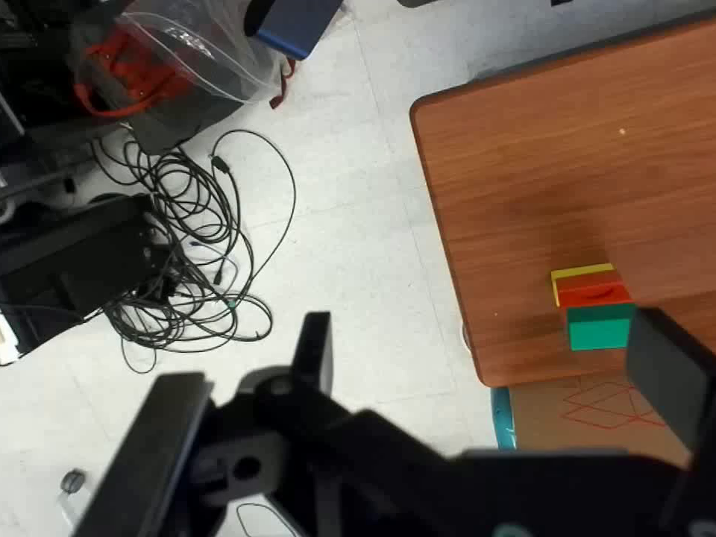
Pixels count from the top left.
<question>Find a green block. Give the pixel, then the depth in metres.</question>
<answer>(600, 327), 0.49 m</answer>
<question>Tell me how far into the scene point (458, 357) sits, measured from the camera. (in metres)</question>
<answer>1.61 m</answer>
